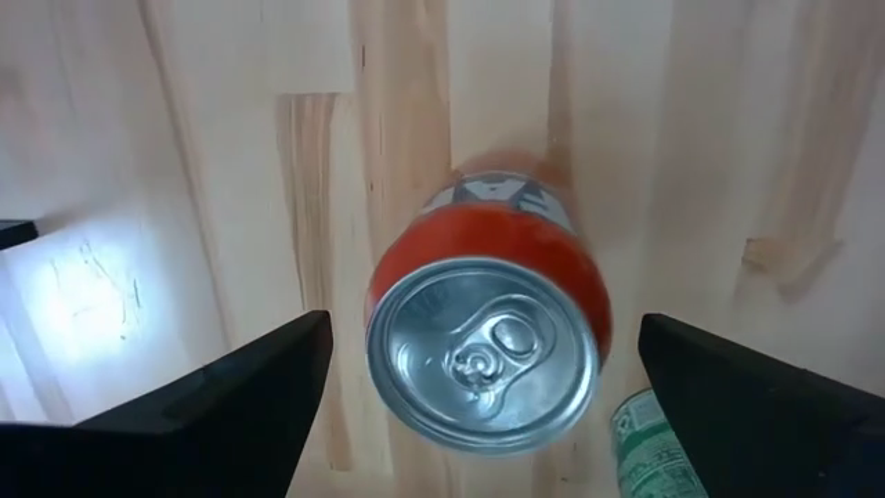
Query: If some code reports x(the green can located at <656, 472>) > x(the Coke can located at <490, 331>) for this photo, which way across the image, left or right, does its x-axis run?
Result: right
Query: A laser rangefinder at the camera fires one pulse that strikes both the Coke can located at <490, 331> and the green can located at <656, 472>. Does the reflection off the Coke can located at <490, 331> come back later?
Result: no
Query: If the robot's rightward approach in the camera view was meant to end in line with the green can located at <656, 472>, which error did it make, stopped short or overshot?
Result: stopped short
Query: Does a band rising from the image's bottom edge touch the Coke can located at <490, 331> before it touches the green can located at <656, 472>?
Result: no
